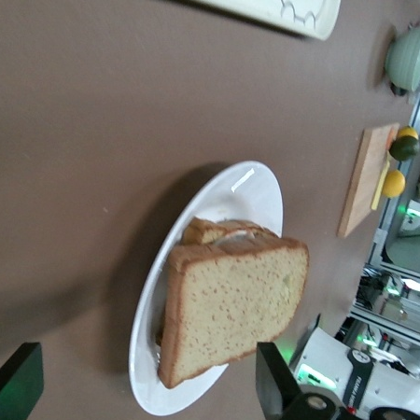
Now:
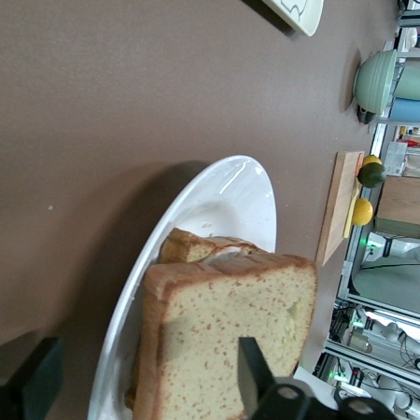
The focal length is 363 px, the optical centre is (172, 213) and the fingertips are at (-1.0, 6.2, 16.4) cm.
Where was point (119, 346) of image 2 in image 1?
[151, 301]
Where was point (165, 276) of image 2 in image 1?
[183, 255]
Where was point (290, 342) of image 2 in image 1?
[285, 304]
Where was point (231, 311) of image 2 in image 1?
[233, 280]
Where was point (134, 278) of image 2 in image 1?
[161, 257]
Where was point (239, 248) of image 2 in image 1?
[246, 231]
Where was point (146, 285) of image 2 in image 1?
[169, 260]
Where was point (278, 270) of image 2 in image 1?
[272, 250]
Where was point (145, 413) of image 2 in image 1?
[168, 347]
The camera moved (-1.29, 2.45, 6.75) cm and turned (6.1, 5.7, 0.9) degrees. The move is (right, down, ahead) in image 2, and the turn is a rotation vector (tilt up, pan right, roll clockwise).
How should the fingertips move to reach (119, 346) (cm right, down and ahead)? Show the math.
Match in image 1: (151, 301)
Lens distortion: small
Without the rotation = (151, 301) rotated by (-6.1, -5.7, -0.9) degrees = (115, 345)
Disparity in x = 115 - 119 = -4 px, too small to triangulate
Estimated depth ≈ 19.2 cm
Right of the camera = (x - centre x) · depth / focal length = (119 - 172) · 19.2 / 363 = -2.8 cm
Down from the camera = (y - centre y) · depth / focal length = (346 - 213) · 19.2 / 363 = 7.0 cm
From the fingertips = (right, down, depth) - fingertips = (-2.8, 7.0, 19.2) - (-1.0, 6.2, 16.4) = (-1.8, 0.8, 2.8) cm
Would closing now pinch that exact spot? no
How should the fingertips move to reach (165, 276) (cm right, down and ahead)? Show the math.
Match in image 1: (183, 255)
Lens distortion: small
Without the rotation = (183, 255) rotated by (-6.1, -5.7, -0.9) degrees = (148, 295)
Disparity in y = 295 - 276 = 19 px
Pixels from centre = 295 - 213 = 82 px
Depth = (focal length · move down - pixels from centre · move ahead) / disparity = (363 · 2.45 - 82 · 6.75) / 19 = (889.35 - 553.5) / 19 = 335.85 / 19 = 17.7 cm
Right of the camera = (x - centre x) · depth / focal length = (165 - 172) · 17.7 / 363 = -0.3 cm
Down from the camera = (y - centre y) · depth / focal length = (276 - 213) · 17.7 / 363 = 3.1 cm
From the fingertips = (right, down, depth) - fingertips = (-0.3, 3.1, 17.7) - (-1.0, 6.2, 16.4) = (0.7, -3.1, 1.3) cm
Would closing now pinch that exact spot? no
